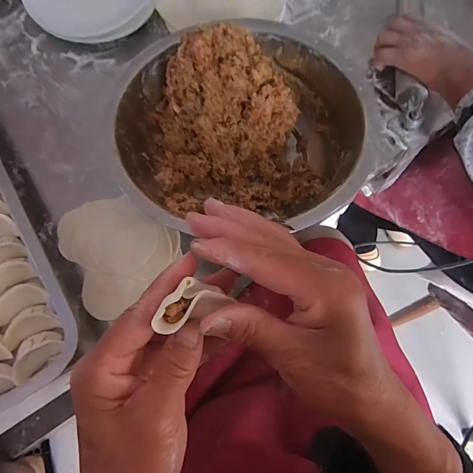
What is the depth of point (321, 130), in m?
0.322
